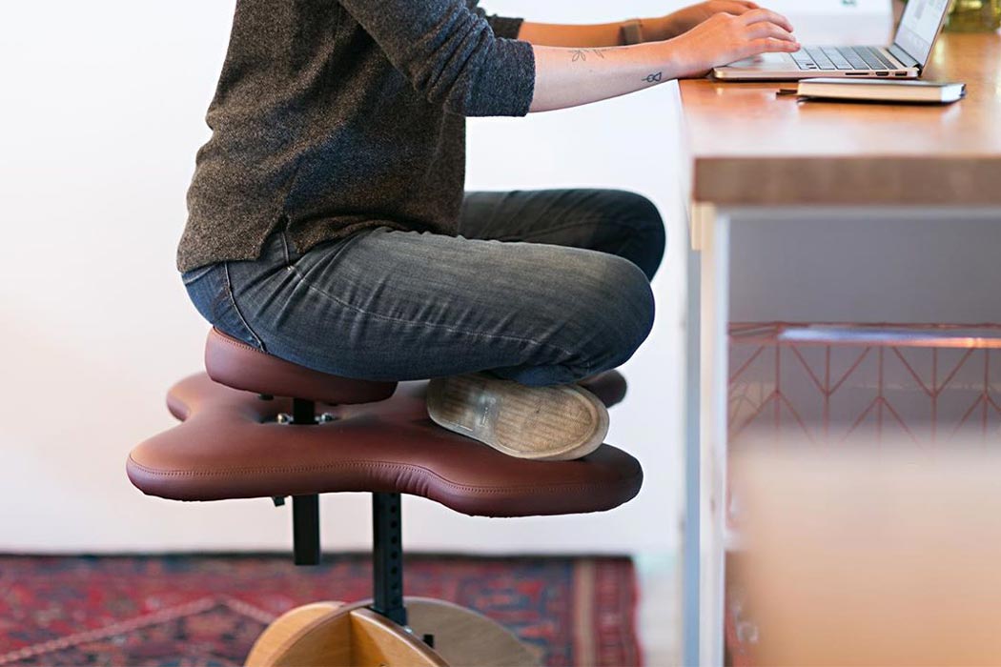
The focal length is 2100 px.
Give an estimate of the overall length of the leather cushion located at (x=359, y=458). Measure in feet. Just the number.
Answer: 2.1
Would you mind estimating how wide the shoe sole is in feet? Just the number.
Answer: 0.3
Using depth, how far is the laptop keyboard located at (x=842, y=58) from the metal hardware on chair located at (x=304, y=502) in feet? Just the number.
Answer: 3.3
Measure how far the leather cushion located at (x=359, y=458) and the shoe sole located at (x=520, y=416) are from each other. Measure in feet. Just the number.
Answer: 0.7
